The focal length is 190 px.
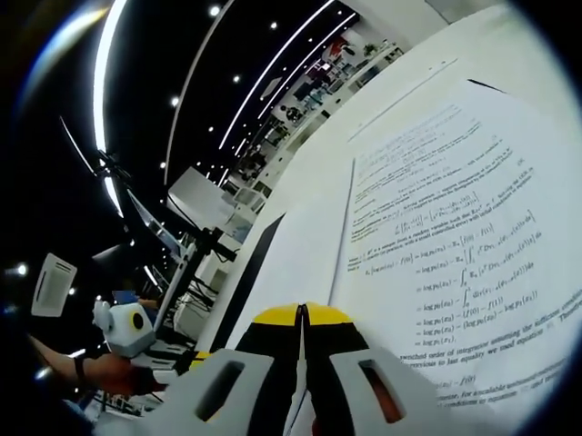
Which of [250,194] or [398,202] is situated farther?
[250,194]

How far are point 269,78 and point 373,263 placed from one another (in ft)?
21.290

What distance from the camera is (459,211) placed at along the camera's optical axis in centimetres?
7.3

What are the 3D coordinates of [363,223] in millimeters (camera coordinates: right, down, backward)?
(50, 1, -142)

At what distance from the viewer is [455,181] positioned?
0.083 m

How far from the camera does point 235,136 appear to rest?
204.94 inches

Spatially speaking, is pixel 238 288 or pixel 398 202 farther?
pixel 238 288

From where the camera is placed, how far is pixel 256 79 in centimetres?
396.3

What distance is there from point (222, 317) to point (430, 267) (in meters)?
0.367

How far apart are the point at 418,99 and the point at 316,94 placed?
5713 mm

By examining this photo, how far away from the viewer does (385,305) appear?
83 mm

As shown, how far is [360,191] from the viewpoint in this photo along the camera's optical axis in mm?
176

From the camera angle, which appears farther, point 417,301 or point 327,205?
point 327,205

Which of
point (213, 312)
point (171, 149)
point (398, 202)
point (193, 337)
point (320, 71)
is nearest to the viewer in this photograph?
point (398, 202)

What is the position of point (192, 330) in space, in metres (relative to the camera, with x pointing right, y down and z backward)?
(-0.901, 0.923, -1.271)

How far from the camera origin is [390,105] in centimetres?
26.9

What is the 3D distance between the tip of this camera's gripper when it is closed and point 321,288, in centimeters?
2.2

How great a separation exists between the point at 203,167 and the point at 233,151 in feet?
3.408

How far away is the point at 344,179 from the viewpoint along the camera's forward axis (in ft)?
0.749

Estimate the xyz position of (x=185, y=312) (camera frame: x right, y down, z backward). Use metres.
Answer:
(-0.914, 0.735, -1.236)

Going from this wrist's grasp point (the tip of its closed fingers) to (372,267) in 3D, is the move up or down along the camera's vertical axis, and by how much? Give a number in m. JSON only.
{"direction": "up", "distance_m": 0.035}

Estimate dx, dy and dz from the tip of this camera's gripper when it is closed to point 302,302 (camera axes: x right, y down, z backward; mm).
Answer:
(0, 3, -21)

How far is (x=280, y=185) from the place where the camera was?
27.30 inches

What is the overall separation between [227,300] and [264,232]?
0.174 m

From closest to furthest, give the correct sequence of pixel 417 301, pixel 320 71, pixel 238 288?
pixel 417 301, pixel 238 288, pixel 320 71

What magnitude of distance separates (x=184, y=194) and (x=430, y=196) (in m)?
4.961

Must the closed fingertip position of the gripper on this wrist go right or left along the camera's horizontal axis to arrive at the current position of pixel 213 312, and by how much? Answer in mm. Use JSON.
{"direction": "left", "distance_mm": 216}
